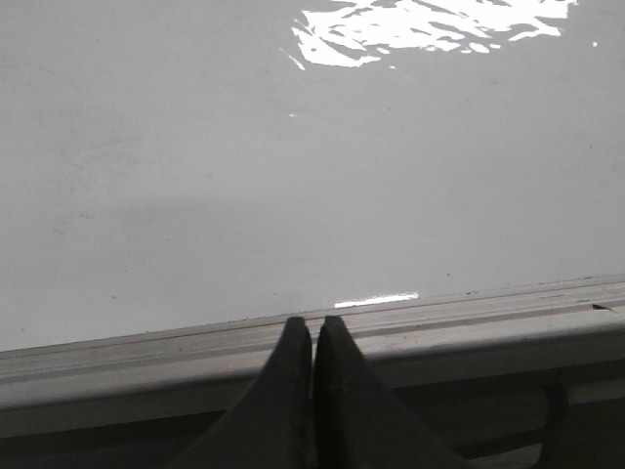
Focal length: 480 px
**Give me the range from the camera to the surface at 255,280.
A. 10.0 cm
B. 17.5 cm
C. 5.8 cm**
B. 17.5 cm

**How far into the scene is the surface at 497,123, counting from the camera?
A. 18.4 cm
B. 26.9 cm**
A. 18.4 cm

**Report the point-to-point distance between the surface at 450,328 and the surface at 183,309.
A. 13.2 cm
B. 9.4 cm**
B. 9.4 cm

